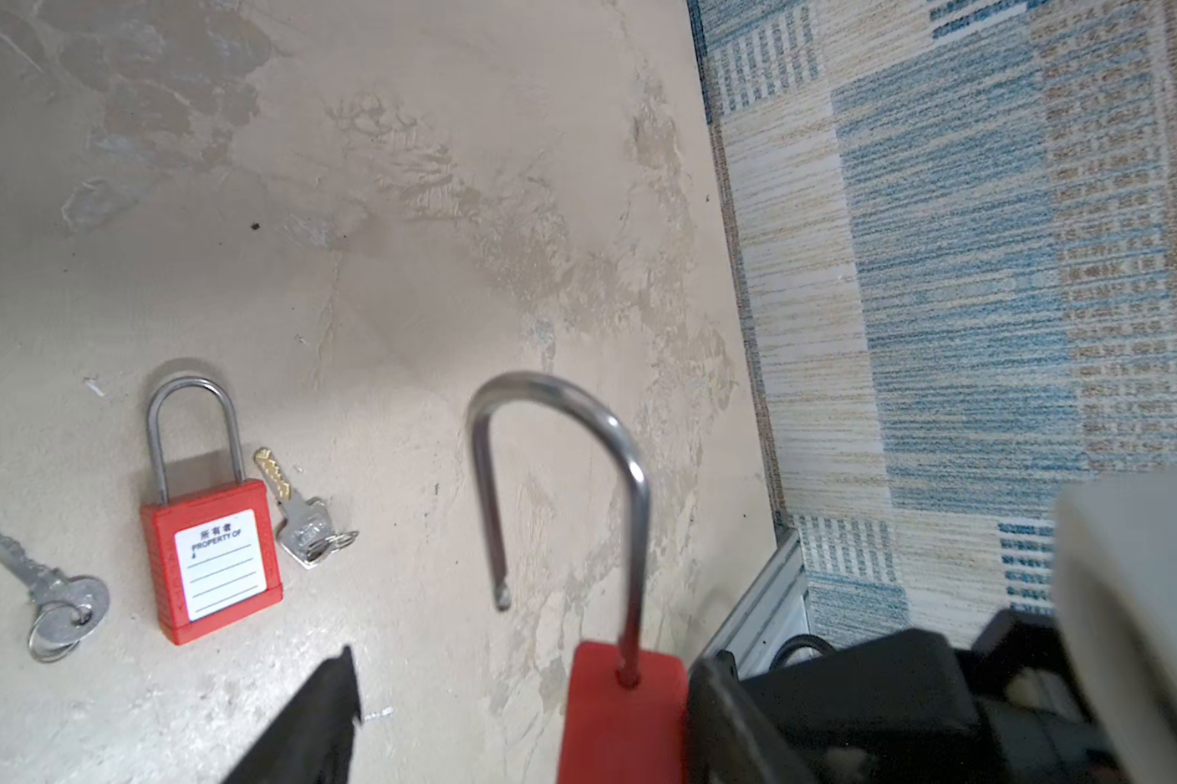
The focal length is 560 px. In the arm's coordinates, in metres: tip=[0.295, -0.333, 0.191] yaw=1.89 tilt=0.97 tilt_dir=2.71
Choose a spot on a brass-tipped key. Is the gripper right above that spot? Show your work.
Brass-tipped key: at (299, 512)
Going straight down, the gripper lands at: (206, 586)
Error right in the image: about 0.040 m
Error up in the image: about 0.023 m
Image right, in the arm's axes = (cos(yaw), sin(yaw)) = (cos(1.89), sin(1.89)) = (-0.314, 0.949)
Image up, in the arm's axes = (-sin(yaw), cos(yaw)) = (-0.949, -0.314)
Move = error right * image right + error up * image up = 0.040 * (-0.314, 0.949) + 0.023 * (-0.949, -0.314) = (-0.034, 0.031) m
Goal = tip + move = (0.295, -0.333) + (-0.034, 0.031) = (0.261, -0.302) m
Length of the move = sqrt((-0.034)^2 + 0.031^2) = 0.046 m
Lined up (within 0.02 m)? 0.046 >= 0.02, so no
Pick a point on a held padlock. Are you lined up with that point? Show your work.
Held padlock: at (619, 763)
Going straight down, the gripper lands at: (206, 586)
Error right in the image: about 0.012 m
Error up in the image: about -0.009 m
Image right, in the arm's axes = (cos(yaw), sin(yaw)) = (cos(1.89), sin(1.89)) = (-0.314, 0.949)
Image up, in the arm's axes = (-sin(yaw), cos(yaw)) = (-0.949, -0.314)
Move = error right * image right + error up * image up = 0.012 * (-0.314, 0.949) + (-0.009) * (-0.949, -0.314) = (0.005, 0.014) m
Goal = tip + move = (0.295, -0.333) + (0.005, 0.014) = (0.300, -0.319) m
Length of the move = sqrt(0.005^2 + 0.014^2) = 0.015 m
Lined up (within 0.02 m)? 0.015 < 0.02, so yes
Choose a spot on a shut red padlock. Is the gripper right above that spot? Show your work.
Shut red padlock: at (216, 565)
Going straight down, the gripper lands at: (206, 586)
Error right in the image: about 0.002 m
Error up in the image: about 0.007 m
Image right, in the arm's axes = (cos(yaw), sin(yaw)) = (cos(1.89), sin(1.89)) = (-0.314, 0.949)
Image up, in the arm's axes = (-sin(yaw), cos(yaw)) = (-0.949, -0.314)
Move = error right * image right + error up * image up = 0.002 * (-0.314, 0.949) + 0.007 * (-0.949, -0.314) = (-0.007, 0.000) m
Goal = tip + move = (0.295, -0.333) + (-0.007, 0.000) = (0.288, -0.333) m
Length of the move = sqrt((-0.007)^2 + 0.000^2) = 0.007 m
Lined up (within 0.02 m)? 0.007 < 0.02, so yes
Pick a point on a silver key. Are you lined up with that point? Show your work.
Silver key: at (46, 590)
Going straight down, the gripper lands at: (206, 586)
Error right in the image: about -0.044 m
Error up in the image: about 0.002 m
Image right, in the arm's axes = (cos(yaw), sin(yaw)) = (cos(1.89), sin(1.89)) = (-0.314, 0.949)
Image up, in the arm's axes = (-sin(yaw), cos(yaw)) = (-0.949, -0.314)
Move = error right * image right + error up * image up = -0.044 * (-0.314, 0.949) + 0.002 * (-0.949, -0.314) = (0.012, -0.042) m
Goal = tip + move = (0.295, -0.333) + (0.012, -0.042) = (0.307, -0.375) m
Length of the move = sqrt(0.012^2 + (-0.042)^2) = 0.044 m
Lined up (within 0.02 m)? 0.044 >= 0.02, so no
